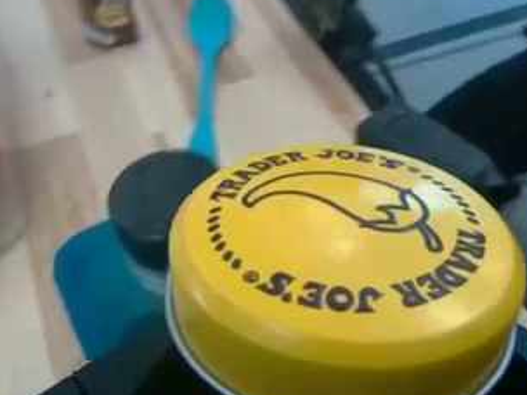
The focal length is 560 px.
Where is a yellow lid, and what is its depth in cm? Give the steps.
Location: (351, 269)
Edge pixels: (174, 286), (524, 286)
Apparent size = 524 − 174 = 350 px
Actual size ≈ 4.4 cm
Depth = focal length × actual size / apparent size = 560 × 4.4 / 350 = 7.0 cm
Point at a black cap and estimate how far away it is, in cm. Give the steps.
Location: (162, 177)
Edge pixels: (127, 251), (176, 152)
Apparent size = √((176 − 127)² + (251 − 152)²) = 110 px
Actual size ≈ 4.3 cm
Depth = focal length × actual size / apparent size = 560 × 4.3 / 110 = 21.9 cm
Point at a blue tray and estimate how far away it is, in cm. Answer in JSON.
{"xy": [104, 297], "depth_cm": 25.3}
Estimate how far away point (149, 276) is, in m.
0.21
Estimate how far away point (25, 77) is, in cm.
42.0
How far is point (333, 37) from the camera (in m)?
0.41
